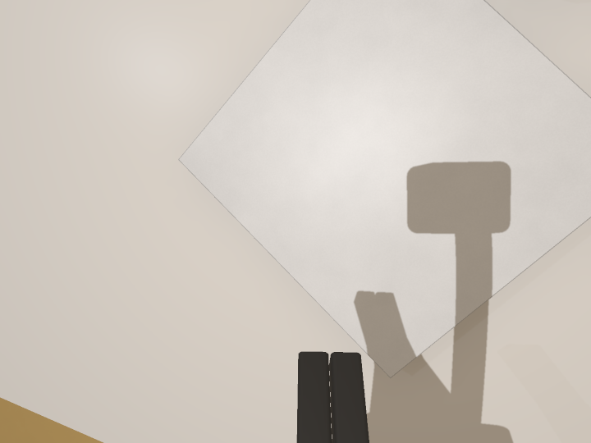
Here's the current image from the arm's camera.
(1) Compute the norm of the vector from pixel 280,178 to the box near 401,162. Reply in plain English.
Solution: The 3D distance between pixel 280,178 and the box near 401,162 comes to 2.8 inches.
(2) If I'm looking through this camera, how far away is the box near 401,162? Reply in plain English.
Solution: The box near 401,162 sits 8.7 inches from the camera.
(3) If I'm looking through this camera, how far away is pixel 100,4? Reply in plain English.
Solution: The photo places pixel 100,4 at a depth of 10.7 inches.
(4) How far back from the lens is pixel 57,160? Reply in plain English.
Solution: The camera is separated from pixel 57,160 by 11.7 inches.
